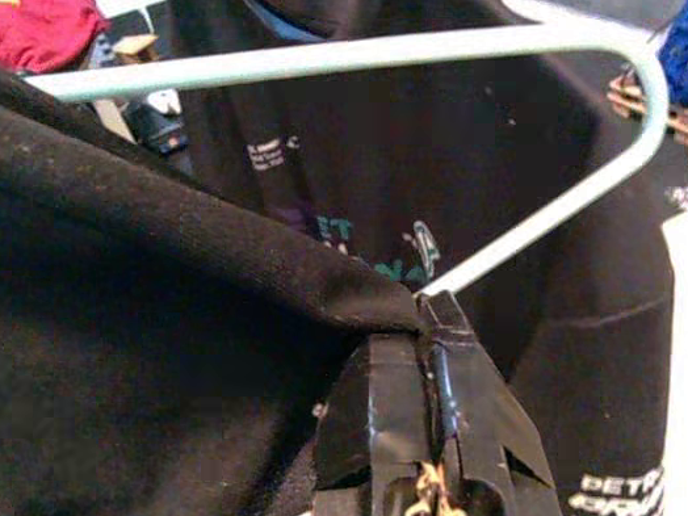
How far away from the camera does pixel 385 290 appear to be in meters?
0.09

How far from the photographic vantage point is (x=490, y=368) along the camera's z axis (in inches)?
3.23

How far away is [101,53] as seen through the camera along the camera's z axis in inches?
43.28

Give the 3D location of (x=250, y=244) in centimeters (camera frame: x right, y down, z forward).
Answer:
(-1.4, -0.2, 8.1)

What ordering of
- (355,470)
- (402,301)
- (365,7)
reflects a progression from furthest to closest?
1. (365,7)
2. (402,301)
3. (355,470)

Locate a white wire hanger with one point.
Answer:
(361, 50)

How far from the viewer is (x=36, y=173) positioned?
72mm

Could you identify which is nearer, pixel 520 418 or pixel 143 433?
pixel 520 418

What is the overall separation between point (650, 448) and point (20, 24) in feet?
4.12

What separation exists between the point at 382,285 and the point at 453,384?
0.02m

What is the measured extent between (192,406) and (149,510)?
0.065ft

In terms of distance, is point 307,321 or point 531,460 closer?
point 531,460

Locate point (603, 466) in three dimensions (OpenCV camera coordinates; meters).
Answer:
(0.102, 0.082, 0.208)

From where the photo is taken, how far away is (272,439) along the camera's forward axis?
0.10 metres

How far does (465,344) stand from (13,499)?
0.09 m

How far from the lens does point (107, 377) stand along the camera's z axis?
100 mm

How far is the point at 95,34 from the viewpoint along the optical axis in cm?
111.4

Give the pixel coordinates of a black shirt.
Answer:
(321, 198)

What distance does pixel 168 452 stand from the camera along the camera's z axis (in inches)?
4.07
